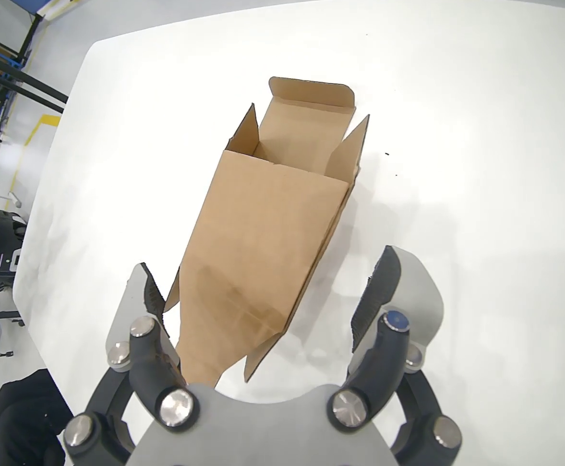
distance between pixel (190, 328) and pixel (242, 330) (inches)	1.5
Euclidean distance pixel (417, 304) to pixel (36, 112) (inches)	136.8
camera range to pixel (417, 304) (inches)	3.2
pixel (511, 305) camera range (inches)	5.2
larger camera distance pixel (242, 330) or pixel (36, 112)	pixel (36, 112)
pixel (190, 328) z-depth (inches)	5.5
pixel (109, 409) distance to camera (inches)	2.6
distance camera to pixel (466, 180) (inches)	6.0
